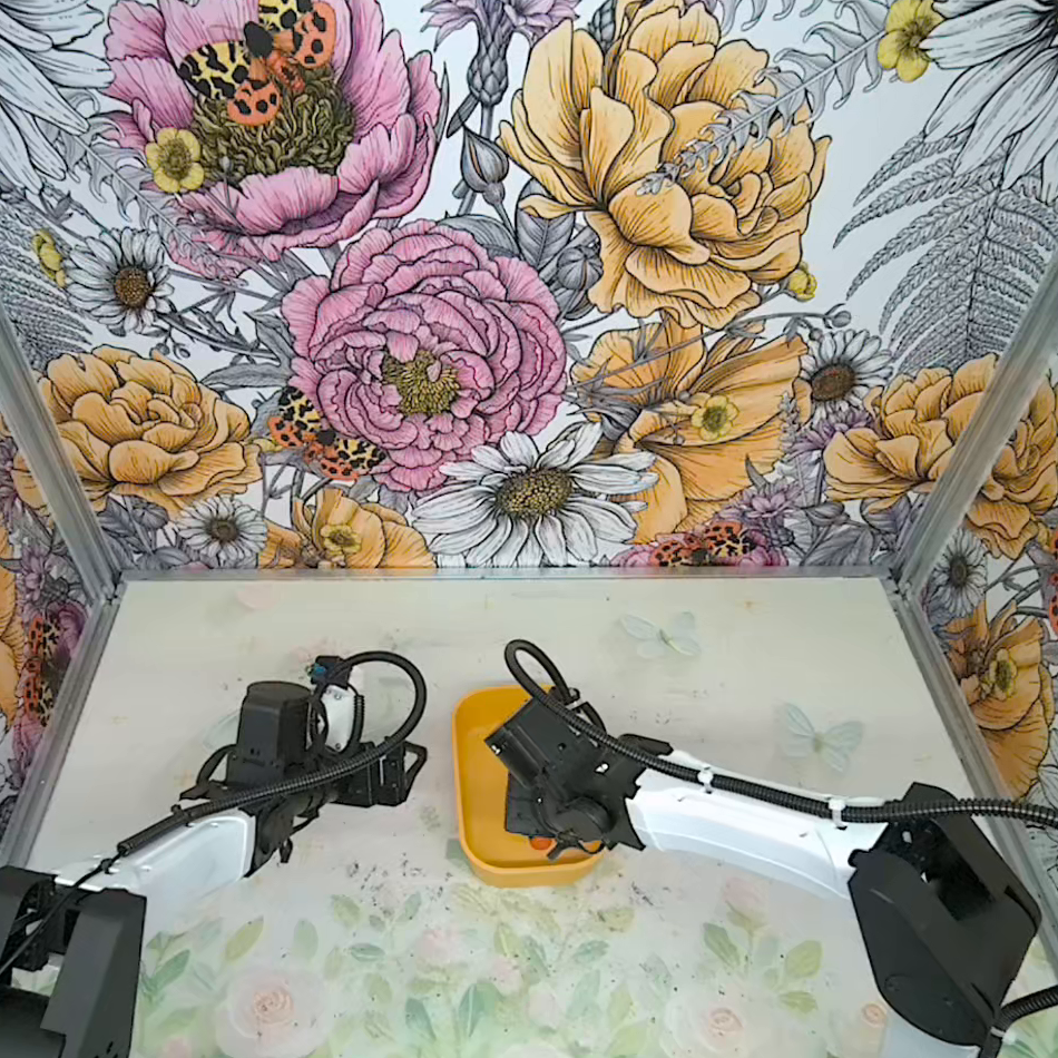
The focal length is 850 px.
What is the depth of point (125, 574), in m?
1.272
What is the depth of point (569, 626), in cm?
119.0
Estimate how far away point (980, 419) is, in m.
1.066
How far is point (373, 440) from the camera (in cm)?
110.5
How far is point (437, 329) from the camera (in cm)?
99.1
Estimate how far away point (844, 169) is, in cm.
86.2
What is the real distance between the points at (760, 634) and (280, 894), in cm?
72.5
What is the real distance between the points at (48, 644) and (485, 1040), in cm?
76.2
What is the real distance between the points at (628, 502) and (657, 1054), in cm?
70.2
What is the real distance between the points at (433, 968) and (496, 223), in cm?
78.6
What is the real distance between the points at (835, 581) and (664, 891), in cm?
59.2
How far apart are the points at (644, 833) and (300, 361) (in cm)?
70.8
